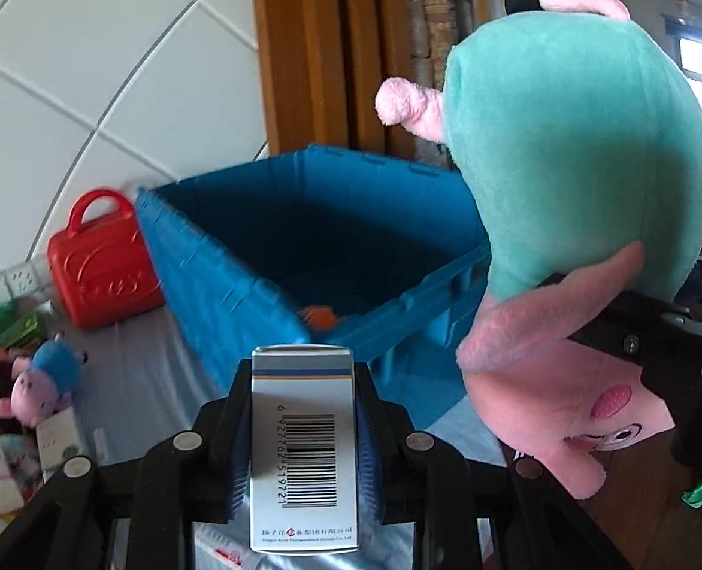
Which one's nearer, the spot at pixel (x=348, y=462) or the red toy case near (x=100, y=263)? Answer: the spot at pixel (x=348, y=462)
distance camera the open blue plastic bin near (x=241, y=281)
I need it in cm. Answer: 27.1 centimeters
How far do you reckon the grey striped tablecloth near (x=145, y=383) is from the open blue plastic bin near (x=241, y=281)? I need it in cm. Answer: 44.0 centimeters
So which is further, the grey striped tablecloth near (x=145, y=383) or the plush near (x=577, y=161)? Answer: the grey striped tablecloth
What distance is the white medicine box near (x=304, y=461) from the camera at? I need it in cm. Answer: 9.0 centimeters
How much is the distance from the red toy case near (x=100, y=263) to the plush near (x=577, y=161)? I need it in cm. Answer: 79.5 centimeters
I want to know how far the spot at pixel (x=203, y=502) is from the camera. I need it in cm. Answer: 6.2 centimeters
